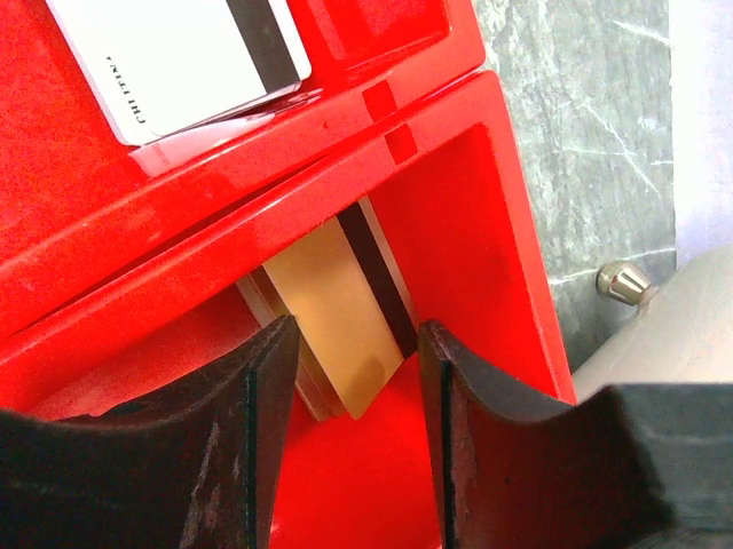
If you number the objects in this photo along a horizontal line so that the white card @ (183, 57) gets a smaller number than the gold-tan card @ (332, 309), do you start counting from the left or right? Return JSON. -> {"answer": "left"}
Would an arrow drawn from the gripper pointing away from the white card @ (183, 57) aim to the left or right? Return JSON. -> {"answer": "right"}
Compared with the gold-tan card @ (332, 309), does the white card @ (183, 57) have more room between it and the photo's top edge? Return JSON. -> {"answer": "no"}
